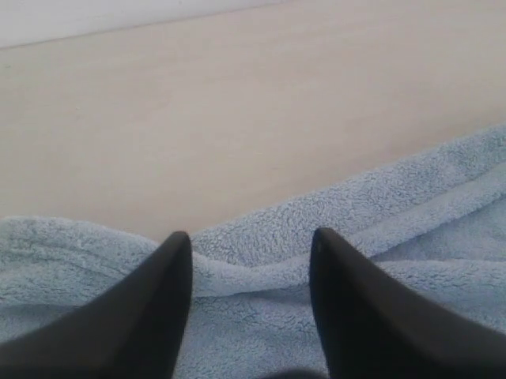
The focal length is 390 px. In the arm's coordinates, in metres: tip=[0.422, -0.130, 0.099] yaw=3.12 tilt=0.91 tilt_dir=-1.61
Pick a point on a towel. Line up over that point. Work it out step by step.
Towel: at (261, 272)
Spot straight below the gripper: (249, 333)
Error right in the picture ≈ 0.006 m
Error up in the picture ≈ 0.030 m
Picture right, in the arm's axes = (cos(yaw), sin(yaw)) = (cos(3.12), sin(3.12)) = (-1.000, 0.022)
Picture up, in the arm's axes = (-sin(yaw), cos(yaw)) = (-0.022, -1.000)
Move = error right · picture right + error up · picture up = 0.006 · (-1.000, 0.022) + 0.030 · (-0.022, -1.000) = (-0.007, -0.030) m
Goal = tip + move = (0.422, -0.130) + (-0.007, -0.030) = (0.415, -0.160) m
Length of the move = √((-0.007)² + (-0.030)²) = 0.031 m
Lined up before moving (within 0.02 m)? 0.031 ≥ 0.02, so no
